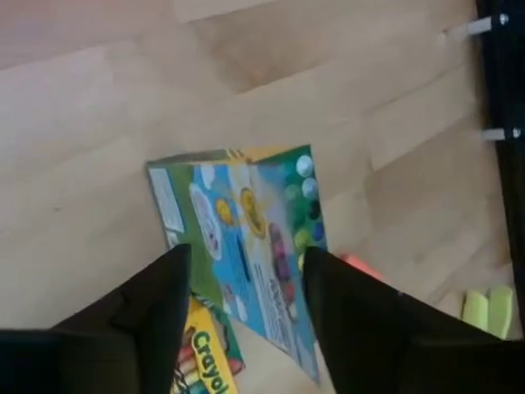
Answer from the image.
Prompt: Are my finger tips less than 0.04 m off from the box at (237, 195)? Answer in JSON.
Response: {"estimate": true}

